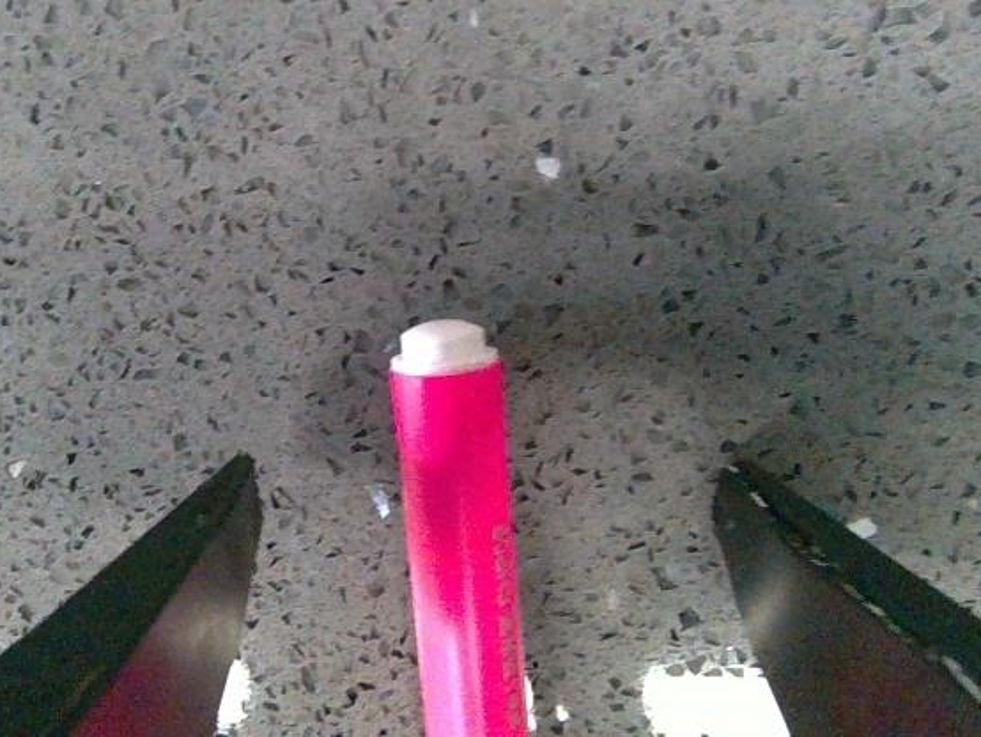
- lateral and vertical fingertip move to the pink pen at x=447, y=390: 0.4 cm to the left; 1.5 cm up
